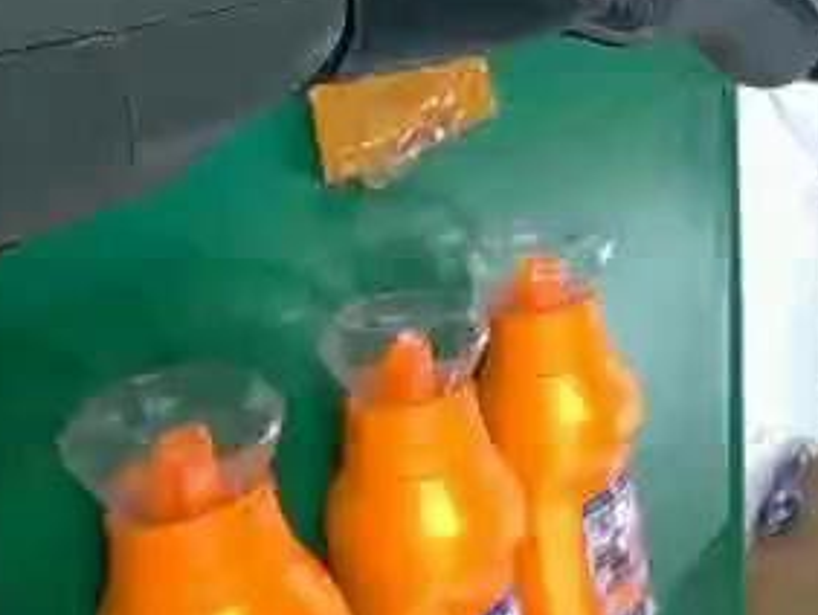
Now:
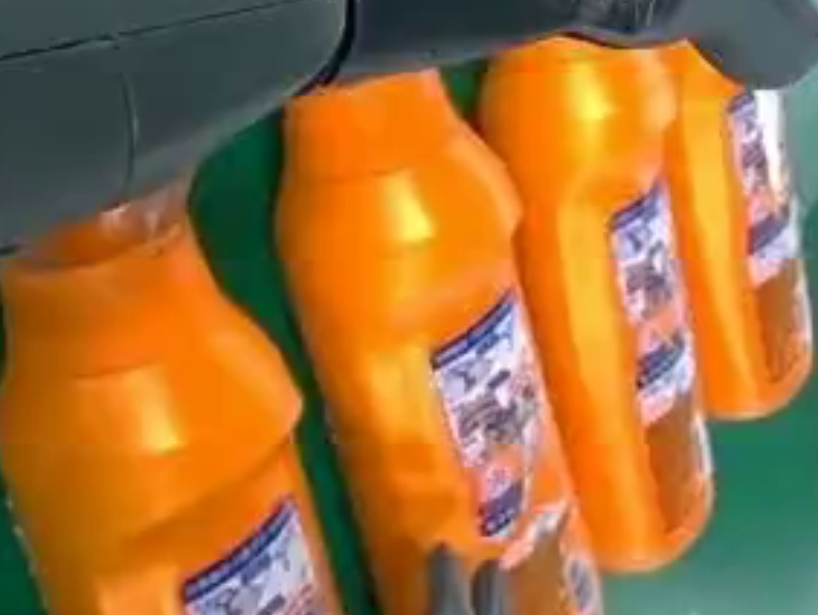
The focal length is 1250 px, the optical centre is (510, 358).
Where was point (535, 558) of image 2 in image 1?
out of view
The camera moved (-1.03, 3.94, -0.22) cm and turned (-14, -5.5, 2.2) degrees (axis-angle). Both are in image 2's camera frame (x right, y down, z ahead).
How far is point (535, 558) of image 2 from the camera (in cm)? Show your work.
In image 1: out of view, so can't triangulate
Depth by eye ≈ 44.7 cm
